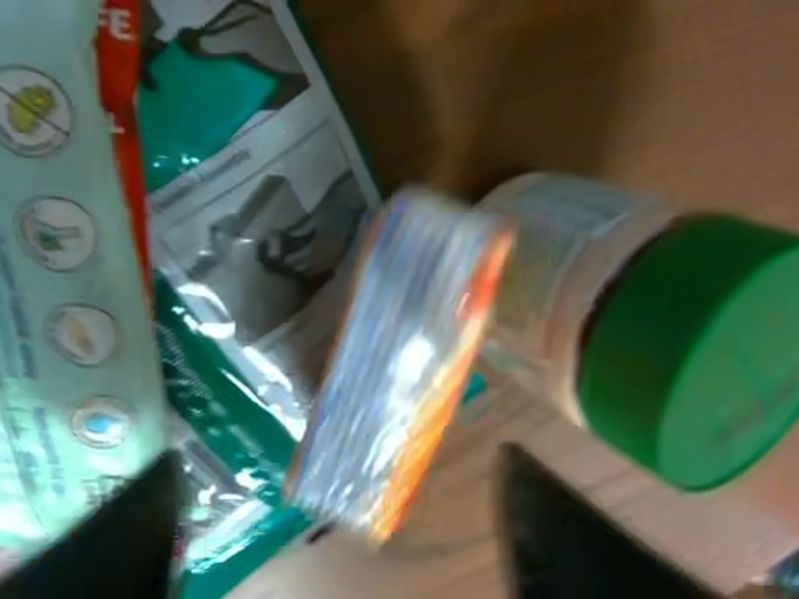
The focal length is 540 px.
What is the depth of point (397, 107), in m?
0.155
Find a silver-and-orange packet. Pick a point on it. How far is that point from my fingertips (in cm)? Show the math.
Where the fingertips would meet: at (331, 495), depth: about 9.5 cm
Silver-and-orange packet: at (398, 366), depth: about 11.7 cm
Ahead = object depth - fingertip depth = 11.7 - 9.5 = 2.2 cm
Right of the fingertips: about 1.4 cm
Down from the fingertips: about -2.0 cm
Total distance = sqrt(ahead^2 + right^2 + down^2) = sqrt(2.2^2 + 1.4^2 + (-2.0)^2) = 3.3 cm
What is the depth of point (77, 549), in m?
0.063
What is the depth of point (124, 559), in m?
0.068
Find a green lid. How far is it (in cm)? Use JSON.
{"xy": [704, 348], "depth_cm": 11.2}
